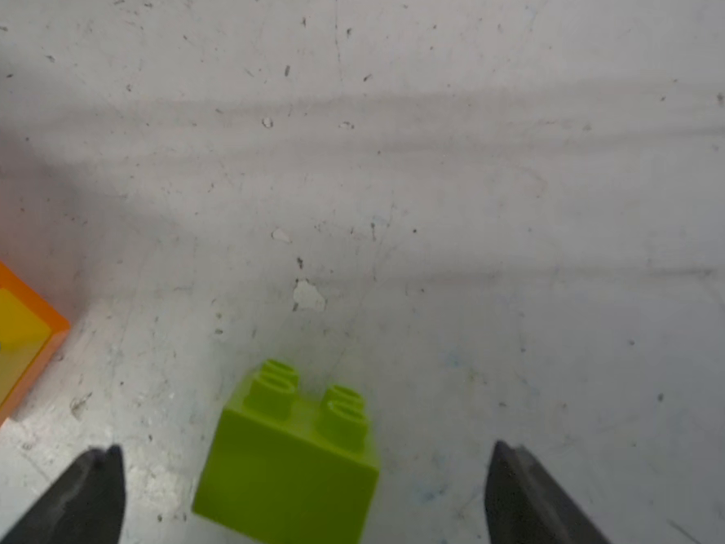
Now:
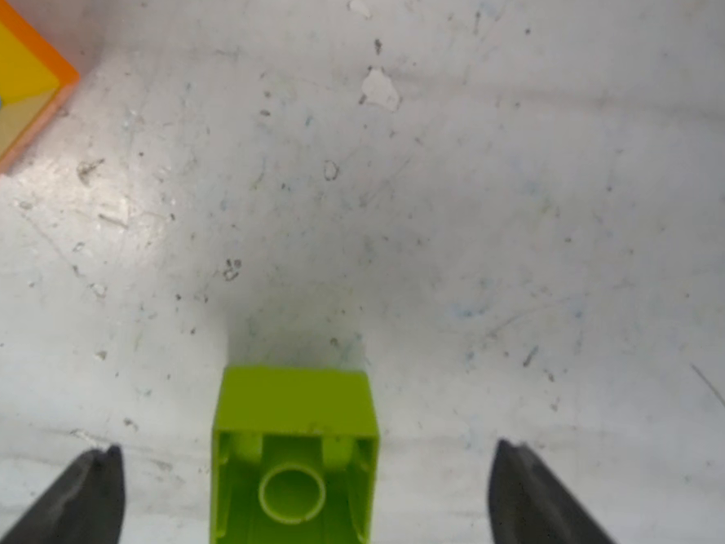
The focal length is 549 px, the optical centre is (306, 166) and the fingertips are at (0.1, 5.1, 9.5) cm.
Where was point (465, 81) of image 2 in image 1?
[375, 278]
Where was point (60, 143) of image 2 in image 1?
[56, 385]
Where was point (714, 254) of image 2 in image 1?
[642, 398]
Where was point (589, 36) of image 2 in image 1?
[464, 226]
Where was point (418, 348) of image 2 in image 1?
[391, 541]
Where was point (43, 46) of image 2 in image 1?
[41, 305]
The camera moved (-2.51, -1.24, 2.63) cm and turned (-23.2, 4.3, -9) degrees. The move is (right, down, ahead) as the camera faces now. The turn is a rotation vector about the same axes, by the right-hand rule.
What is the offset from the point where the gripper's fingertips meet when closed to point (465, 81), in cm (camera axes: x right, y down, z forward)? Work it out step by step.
In image 1: (375, 278)
Lens distortion: small
Corrected for the turn = (375, 278) rotated by (23.2, -4.3, 9) degrees = (332, 60)
Disparity in x = 332 − 465 = -133 px
Pixels from centre = 332 − 306 = 26 px
Depth = (focal length × move right − pixels from centre × move ahead) / disparity = (549 × (-2.51) − 26 × 2.63) / (-133) = (-1377.99 − 68.38) / (-133) = -1446.37 / (-133) = 10.9 cm
Right of the camera = (x − centre x) × depth / focal length = (465 − 306) × 10.9 / 549 = 3.2 cm
Down from the camera = (y − centre y) × depth / focal length = (81 − 166) × 10.9 / 549 = -1.7 cm
Offset = (right, down, depth) − fingertips = (3.2, -1.7, 10.9) − (0.1, 5.1, 9.5) = (3.1, -6.8, 1.4) cm
Between the fingers? no
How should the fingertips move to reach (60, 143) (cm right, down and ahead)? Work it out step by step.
In image 1: (56, 385)
Lens distortion: small
Corrected for the turn = (56, 385) rotated by (23.2, -4.3, 9) degrees = (7, 113)
Disparity in x = 7 − 60 = -53 px
Pixels from centre = 7 − 306 = -299 px
Depth = (focal length × move right − pixels from centre × move ahead) / disparity = (549 × (-2.51) − (-299) × 2.63) / (-53) = (-1377.99 − (-786.37)) / (-53) = -591.62 / (-53) = 11.2 cm
Right of the camera = (x − centre x) × depth / focal length = (60 − 306) × 11.2 / 549 = -5.0 cm
Down from the camera = (y − centre y) × depth / focal length = (143 − 166) × 11.2 / 549 = -0.5 cm
Offset = (right, down, depth) − fingertips = (-5.0, -0.5, 11.2) − (0.1, 5.1, 9.5) = (-5.1, -5.6, 1.7) cm
Between the fingers? no
